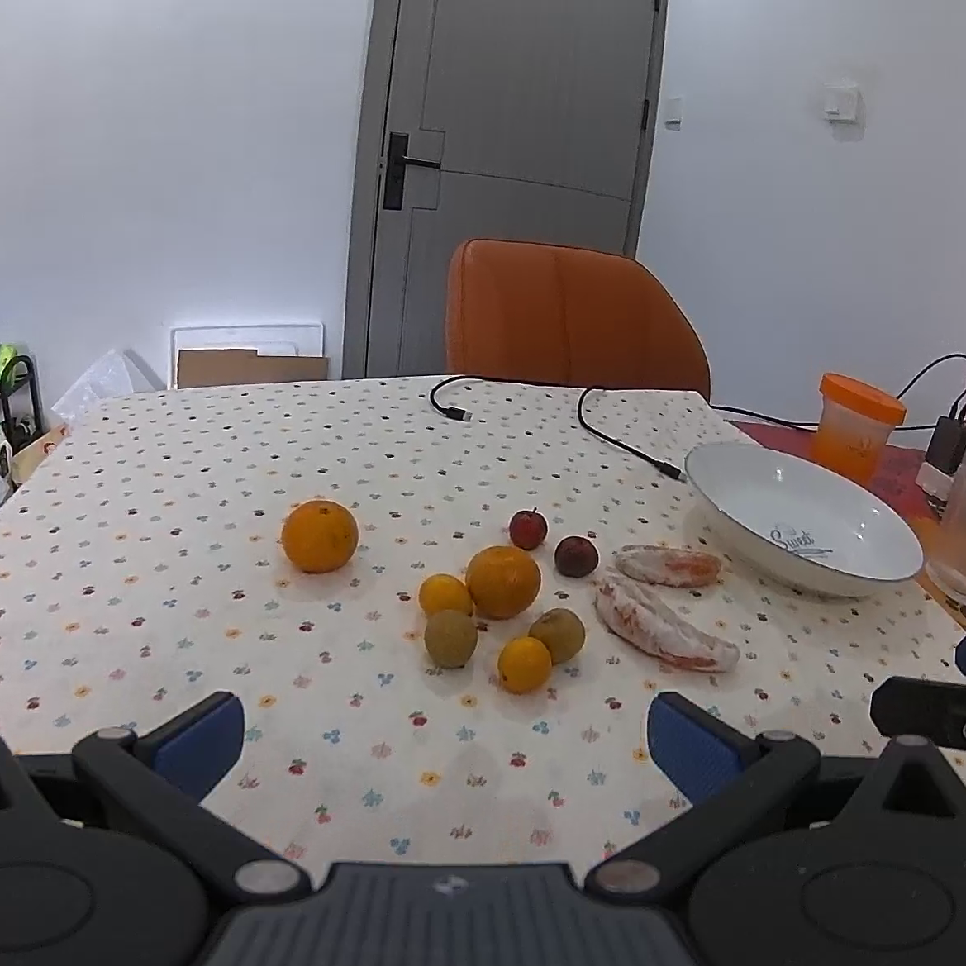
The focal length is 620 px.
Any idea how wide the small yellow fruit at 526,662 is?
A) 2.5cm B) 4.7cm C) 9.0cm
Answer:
A
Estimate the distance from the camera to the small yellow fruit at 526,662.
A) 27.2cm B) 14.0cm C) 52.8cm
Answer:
A
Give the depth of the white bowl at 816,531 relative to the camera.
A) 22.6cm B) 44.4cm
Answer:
B
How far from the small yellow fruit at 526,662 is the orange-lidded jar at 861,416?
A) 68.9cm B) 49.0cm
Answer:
B
